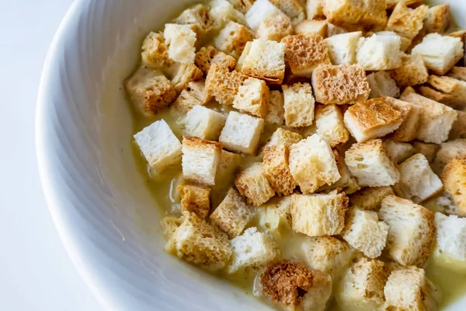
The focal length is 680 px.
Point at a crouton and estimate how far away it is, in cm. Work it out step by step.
Position in the image: (408, 231)
Opposite edges: (393, 195), (420, 266)
Span in the image = sqrt((420 - 393)^2 + (266 - 195)^2) = 76 px
Actual span ≈ 1.8 cm
Distance = focal length * actual span / span in the image = 680 * 1.8 / 76 = 16.1 cm
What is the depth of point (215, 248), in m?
0.16
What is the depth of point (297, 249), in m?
0.16
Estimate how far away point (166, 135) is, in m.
0.17
